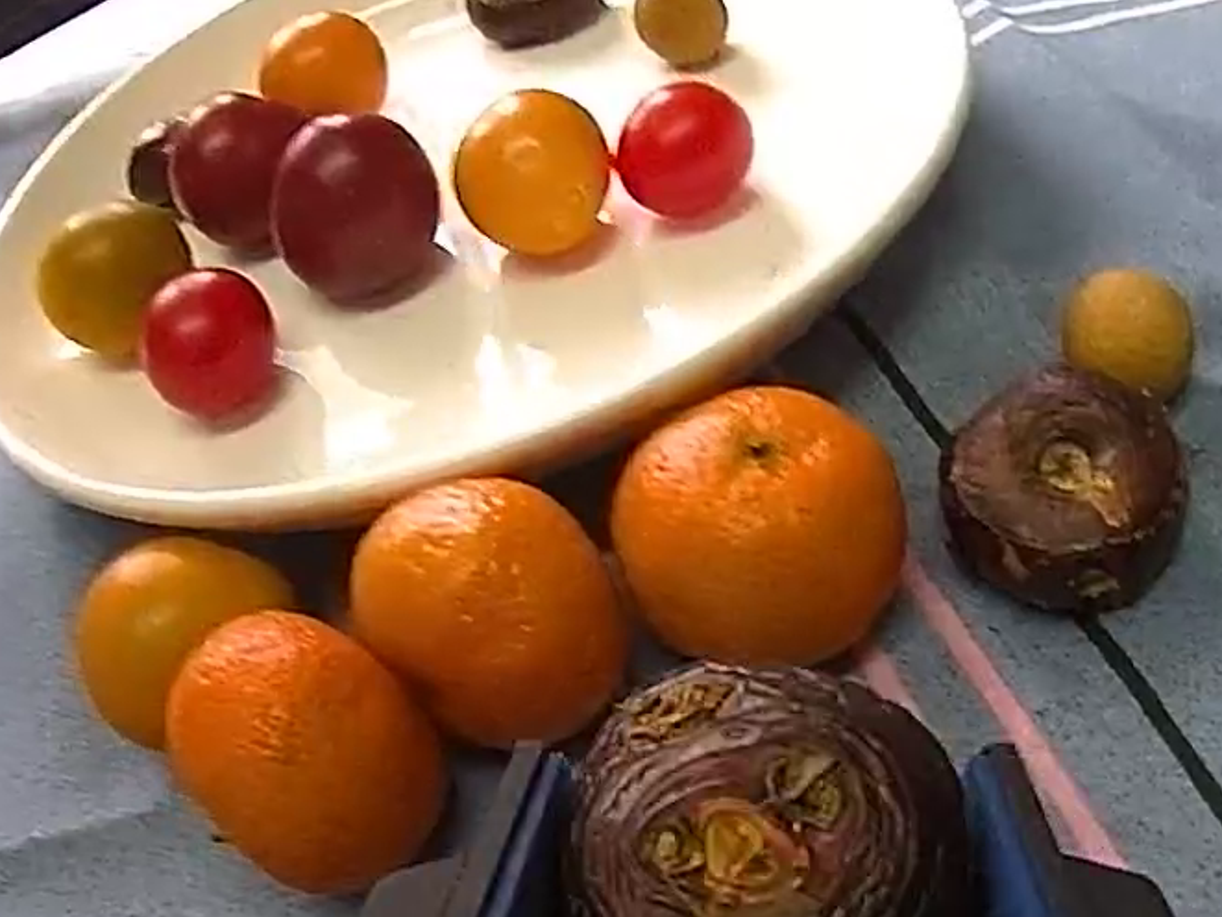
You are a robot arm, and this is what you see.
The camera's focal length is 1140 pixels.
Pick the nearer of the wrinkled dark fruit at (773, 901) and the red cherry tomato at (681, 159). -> The wrinkled dark fruit.
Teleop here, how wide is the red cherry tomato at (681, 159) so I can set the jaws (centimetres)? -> 3.0 cm.
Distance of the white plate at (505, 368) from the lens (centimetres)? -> 22.6 cm.
